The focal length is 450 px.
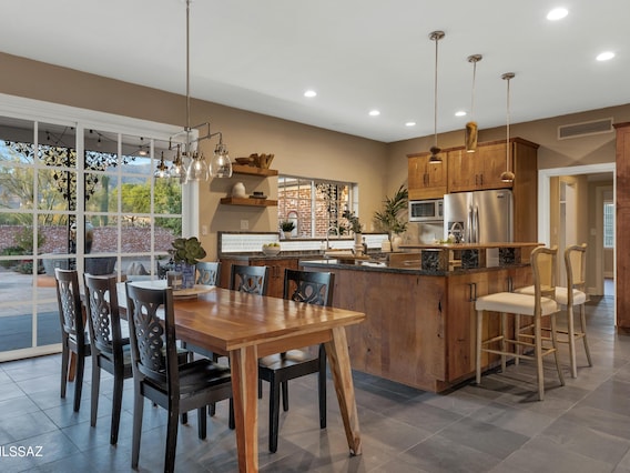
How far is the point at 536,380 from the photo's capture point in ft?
11.3

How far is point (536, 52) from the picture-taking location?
3.97 meters

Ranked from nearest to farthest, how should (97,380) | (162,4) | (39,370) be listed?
1. (97,380)
2. (162,4)
3. (39,370)

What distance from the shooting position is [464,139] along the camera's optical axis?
6872 millimetres

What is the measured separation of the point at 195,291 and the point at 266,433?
0.98 m

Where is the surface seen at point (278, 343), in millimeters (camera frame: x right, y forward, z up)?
(-169, 2093, -499)

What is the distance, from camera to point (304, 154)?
647 centimetres

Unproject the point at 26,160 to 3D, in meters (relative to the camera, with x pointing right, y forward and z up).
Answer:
(-2.69, 4.10, 0.71)

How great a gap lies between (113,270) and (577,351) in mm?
4616

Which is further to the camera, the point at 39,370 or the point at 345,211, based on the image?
the point at 345,211

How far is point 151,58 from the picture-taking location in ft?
13.1

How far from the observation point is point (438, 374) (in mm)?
3144

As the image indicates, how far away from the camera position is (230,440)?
7.98 ft

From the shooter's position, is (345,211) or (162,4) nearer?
(162,4)

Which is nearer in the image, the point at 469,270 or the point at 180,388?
the point at 180,388

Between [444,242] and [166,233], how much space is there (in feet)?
10.1

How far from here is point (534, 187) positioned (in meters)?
6.28

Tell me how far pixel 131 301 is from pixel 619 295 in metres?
5.28

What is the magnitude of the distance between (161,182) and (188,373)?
10.6 feet

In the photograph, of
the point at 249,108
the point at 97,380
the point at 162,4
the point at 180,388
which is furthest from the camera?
the point at 249,108

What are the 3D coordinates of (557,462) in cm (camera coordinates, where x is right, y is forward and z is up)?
(118, 223, -110)

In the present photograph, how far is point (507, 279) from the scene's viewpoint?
389cm

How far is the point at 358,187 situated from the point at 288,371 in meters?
5.27
